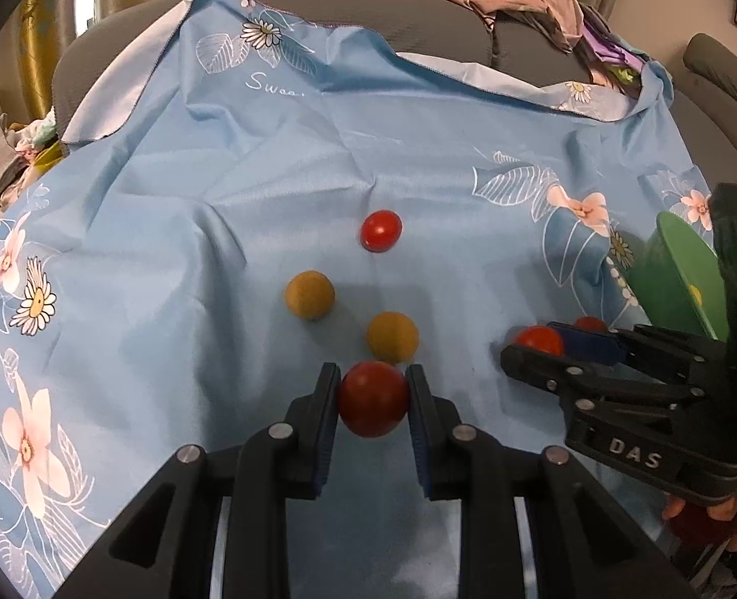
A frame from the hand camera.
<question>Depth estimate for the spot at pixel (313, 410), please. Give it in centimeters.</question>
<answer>8.8 centimeters</answer>
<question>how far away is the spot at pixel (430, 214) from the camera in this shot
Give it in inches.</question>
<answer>8.4 inches</answer>
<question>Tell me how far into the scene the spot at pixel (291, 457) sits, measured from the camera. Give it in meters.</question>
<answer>0.071 meters</answer>
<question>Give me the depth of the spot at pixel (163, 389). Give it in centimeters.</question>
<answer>11.5 centimeters</answer>
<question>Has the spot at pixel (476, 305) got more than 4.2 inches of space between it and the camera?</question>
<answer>yes</answer>
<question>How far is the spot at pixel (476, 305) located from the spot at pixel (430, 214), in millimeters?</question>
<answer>74 millimeters</answer>
